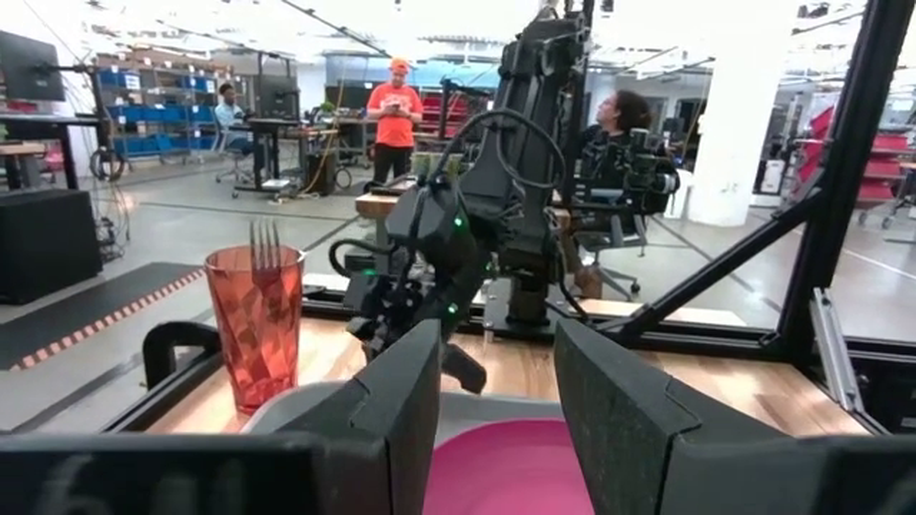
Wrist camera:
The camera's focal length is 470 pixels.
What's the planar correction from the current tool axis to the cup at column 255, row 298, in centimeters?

20.4 cm left, 12.5 cm down.

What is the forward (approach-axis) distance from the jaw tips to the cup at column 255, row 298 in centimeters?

29.9 cm.

